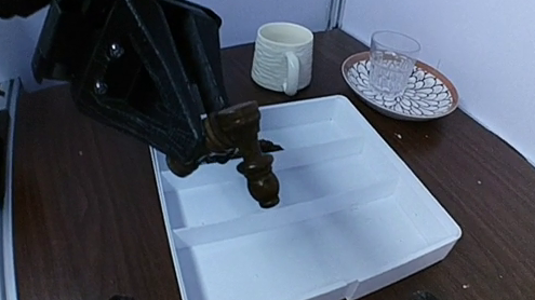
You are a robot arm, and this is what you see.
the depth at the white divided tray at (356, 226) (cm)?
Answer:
38.0 centimetres
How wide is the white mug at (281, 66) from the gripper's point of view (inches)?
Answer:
3.7 inches
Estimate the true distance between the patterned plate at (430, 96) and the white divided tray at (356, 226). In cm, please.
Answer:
32.9 centimetres
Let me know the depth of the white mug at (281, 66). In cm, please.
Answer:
55.9 centimetres
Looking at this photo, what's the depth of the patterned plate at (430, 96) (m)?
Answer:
0.598 metres
